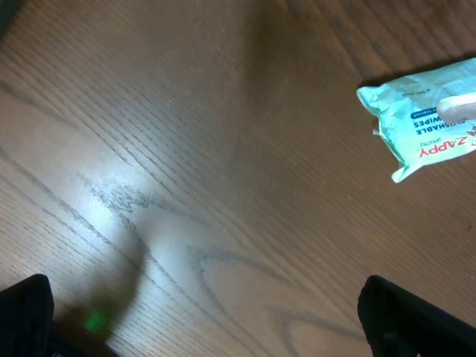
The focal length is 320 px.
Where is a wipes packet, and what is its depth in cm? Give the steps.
Pixel: (445, 109)
Endpoints: (438, 68), (464, 154)
Span in pixels = √((464 − 438)² + (154 − 68)²) = 90 px
Physical span ≈ 7.0 cm
Depth = focal length × physical span / span in pixels = 320 × 7.0 / 90 = 24.9 cm
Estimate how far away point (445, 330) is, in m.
0.063
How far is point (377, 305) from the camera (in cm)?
8.6
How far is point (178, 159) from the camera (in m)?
0.287
